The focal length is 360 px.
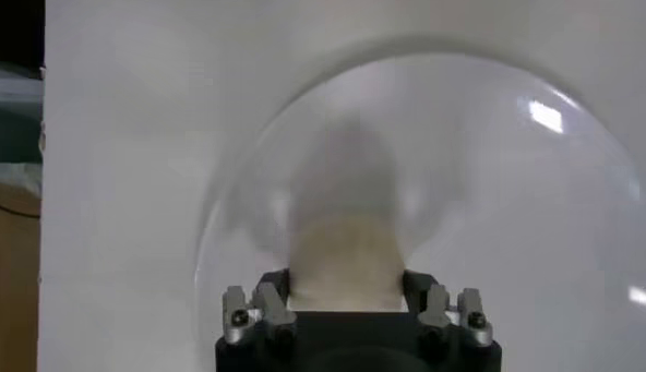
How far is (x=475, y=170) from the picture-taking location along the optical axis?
249mm

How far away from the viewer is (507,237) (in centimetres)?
25.3

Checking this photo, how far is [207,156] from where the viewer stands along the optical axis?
24.6cm

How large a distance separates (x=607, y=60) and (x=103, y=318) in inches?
15.92

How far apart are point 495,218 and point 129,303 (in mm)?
261

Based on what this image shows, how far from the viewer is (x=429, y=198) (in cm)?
24.8

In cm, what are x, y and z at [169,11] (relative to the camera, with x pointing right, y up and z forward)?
(-10.4, 11.9, 24.6)

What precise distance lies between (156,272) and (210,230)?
5.5 cm

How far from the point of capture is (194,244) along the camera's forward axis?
24.5 cm

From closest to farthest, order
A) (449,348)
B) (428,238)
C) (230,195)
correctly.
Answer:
(449,348) < (230,195) < (428,238)

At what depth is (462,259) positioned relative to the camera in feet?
0.825

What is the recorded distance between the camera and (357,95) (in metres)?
0.231

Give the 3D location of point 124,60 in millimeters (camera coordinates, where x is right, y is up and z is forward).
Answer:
(-134, 85, 244)

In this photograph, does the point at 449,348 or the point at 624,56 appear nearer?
the point at 449,348

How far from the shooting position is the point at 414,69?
22.9 cm

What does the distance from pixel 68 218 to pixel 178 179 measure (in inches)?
3.04

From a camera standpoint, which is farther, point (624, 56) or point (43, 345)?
point (624, 56)

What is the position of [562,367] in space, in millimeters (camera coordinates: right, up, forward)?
(175, -132, 253)

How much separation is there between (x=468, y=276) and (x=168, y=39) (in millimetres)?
266

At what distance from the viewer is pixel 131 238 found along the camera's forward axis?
242 mm

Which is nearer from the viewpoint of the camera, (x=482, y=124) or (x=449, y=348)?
(x=449, y=348)

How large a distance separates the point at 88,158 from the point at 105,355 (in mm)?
133

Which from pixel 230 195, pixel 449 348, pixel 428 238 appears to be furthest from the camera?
pixel 428 238
